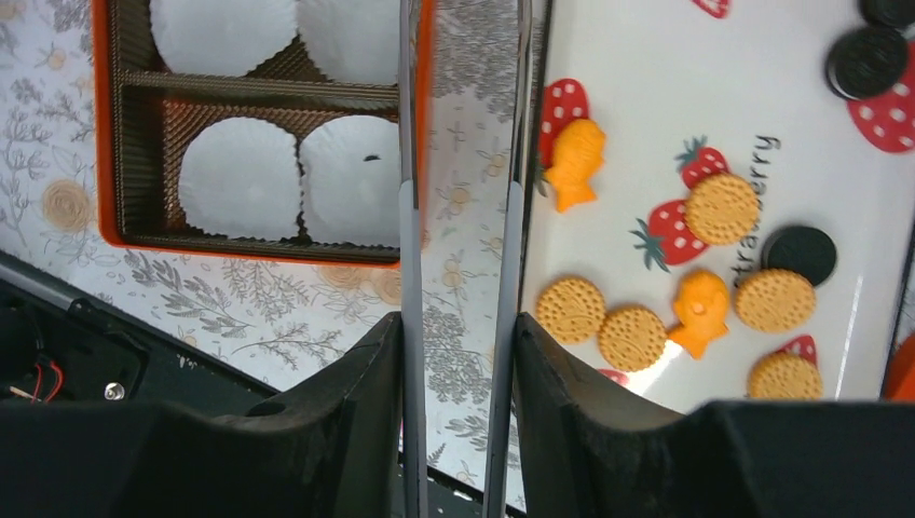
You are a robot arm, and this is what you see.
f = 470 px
Let's figure out how wide the round cookie at pixel (722, 204) is.
[A] 4.8 cm [B] 10.2 cm [C] 45.2 cm [D] 21.5 cm
A
Along the viewing direction, how far away is the white strawberry tray?
[A] 10.7 cm [B] 31.8 cm [C] 18.4 cm [D] 6.2 cm
B
